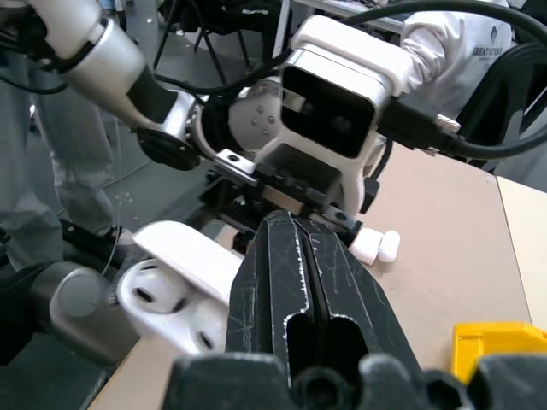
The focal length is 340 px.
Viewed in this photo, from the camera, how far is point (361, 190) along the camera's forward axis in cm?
17.6

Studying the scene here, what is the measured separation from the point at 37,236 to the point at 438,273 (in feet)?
2.963

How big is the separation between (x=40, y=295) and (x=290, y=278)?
1.418 ft

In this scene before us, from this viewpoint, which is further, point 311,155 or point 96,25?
point 96,25

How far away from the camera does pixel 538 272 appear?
17.72 inches

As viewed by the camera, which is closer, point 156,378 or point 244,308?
point 244,308

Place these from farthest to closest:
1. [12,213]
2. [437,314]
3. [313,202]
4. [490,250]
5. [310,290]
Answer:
[12,213] → [490,250] → [437,314] → [313,202] → [310,290]

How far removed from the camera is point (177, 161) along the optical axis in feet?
1.076

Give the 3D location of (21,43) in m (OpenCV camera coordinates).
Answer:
(-0.173, -0.112, 0.231)

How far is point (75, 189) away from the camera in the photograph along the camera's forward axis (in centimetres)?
90.1

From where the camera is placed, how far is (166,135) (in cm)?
30.9

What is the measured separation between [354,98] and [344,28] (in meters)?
0.030

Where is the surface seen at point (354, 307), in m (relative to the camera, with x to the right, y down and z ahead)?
(0.015, 0.019, 0.061)

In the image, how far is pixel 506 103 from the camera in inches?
35.57

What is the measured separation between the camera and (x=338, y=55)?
5.03 inches

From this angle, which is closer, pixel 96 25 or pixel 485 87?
pixel 96 25

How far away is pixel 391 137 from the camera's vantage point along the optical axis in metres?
0.147

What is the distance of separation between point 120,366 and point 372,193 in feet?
0.795

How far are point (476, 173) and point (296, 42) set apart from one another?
61.9cm

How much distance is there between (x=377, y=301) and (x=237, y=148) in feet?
0.834

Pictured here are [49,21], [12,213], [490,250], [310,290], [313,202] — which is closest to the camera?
[310,290]

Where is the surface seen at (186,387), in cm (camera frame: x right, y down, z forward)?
(-1.1, 2.5, 4.5)

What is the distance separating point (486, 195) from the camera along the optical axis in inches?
22.57
